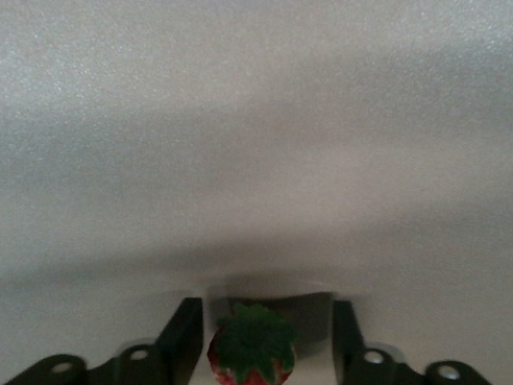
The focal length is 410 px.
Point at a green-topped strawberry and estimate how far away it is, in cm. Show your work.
Location: (250, 351)
Edge pixels: (213, 338), (294, 364)
Size in the image = sqrt((294 - 213)**2 + (364 - 338)**2) = 85 px
Physical size ~ 2.8 cm
Depth = focal length * physical size / size in the image = 410 * 2.8 / 85 = 13.5 cm
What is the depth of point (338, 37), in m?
0.13
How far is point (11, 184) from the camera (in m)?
0.15
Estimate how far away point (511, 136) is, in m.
0.14
